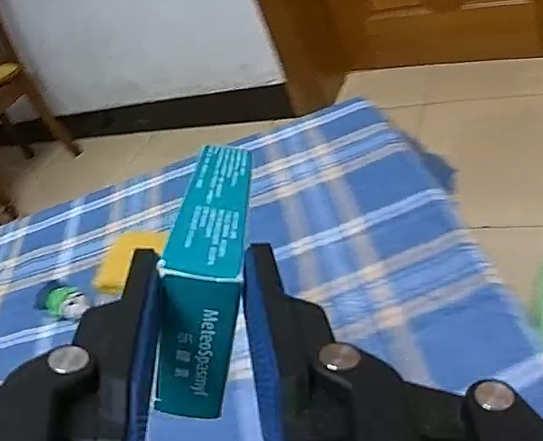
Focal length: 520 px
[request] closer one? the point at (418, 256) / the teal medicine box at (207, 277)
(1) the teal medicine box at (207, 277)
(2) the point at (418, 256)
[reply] (1) the teal medicine box at (207, 277)
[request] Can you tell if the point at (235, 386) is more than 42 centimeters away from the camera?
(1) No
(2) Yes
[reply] (1) No
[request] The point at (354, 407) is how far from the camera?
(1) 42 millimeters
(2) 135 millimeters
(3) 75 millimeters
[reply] (3) 75 millimeters
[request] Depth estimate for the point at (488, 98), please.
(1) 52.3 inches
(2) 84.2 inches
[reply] (1) 52.3 inches
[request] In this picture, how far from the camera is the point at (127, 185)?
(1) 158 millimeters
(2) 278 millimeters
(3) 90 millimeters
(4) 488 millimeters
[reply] (4) 488 millimeters
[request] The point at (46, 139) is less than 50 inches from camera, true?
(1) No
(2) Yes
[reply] (1) No
